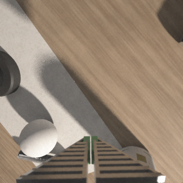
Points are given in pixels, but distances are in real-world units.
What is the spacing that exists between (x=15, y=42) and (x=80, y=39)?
0.415 feet

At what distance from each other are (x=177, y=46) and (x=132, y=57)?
58mm

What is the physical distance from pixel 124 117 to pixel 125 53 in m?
0.106

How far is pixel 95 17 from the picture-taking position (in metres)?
0.182

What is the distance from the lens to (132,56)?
0.184 m

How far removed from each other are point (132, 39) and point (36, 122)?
0.687ft

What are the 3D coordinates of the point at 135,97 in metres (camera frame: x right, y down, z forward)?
(0.071, 0.009, 0.200)

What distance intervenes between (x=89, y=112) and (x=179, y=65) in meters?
0.159

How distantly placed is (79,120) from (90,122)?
0.022 metres

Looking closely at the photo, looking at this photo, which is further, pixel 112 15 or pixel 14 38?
pixel 14 38

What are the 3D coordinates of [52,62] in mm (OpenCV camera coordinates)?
(-70, -53, 218)

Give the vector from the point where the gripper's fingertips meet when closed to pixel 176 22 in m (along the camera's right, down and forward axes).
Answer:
(0.112, -0.138, 0.045)

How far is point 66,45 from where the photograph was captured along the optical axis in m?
0.204

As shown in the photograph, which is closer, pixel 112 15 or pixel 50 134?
pixel 112 15

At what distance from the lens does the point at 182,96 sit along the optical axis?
182mm

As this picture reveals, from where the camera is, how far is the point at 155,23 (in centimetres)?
16.6

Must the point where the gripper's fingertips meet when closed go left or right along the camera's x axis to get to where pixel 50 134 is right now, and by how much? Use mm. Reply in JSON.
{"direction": "left", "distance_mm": 71}

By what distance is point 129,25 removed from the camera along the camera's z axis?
17.4 centimetres

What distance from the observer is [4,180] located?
35.9 cm

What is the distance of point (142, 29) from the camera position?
172 mm

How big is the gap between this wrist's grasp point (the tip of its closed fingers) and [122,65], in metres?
0.126

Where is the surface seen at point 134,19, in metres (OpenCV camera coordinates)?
(0.060, -0.100, 0.171)

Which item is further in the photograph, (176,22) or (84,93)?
(84,93)

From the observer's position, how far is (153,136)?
210mm
